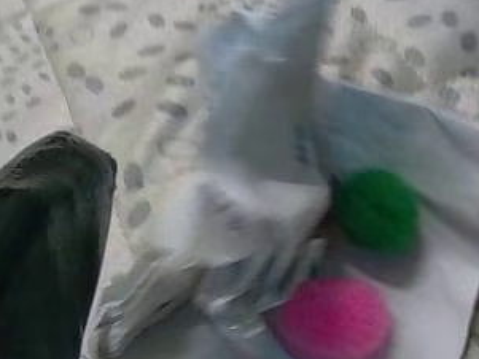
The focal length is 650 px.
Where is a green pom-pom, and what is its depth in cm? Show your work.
Position in the image: (377, 208)
Edges: (331, 209), (418, 215)
Size in the image = sqrt((418 - 331)^2 + (215 - 209)^2) = 87 px
Real size ≈ 1.9 cm
Distance = focal length * real size / size in the image = 650 * 1.9 / 87 = 14.2 cm
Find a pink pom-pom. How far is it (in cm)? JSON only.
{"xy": [331, 320], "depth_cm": 12.3}
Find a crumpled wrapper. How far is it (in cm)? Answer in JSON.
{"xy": [245, 227], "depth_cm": 12.6}
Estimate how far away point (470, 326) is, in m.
0.130
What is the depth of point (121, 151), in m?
0.172
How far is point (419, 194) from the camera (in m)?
0.149
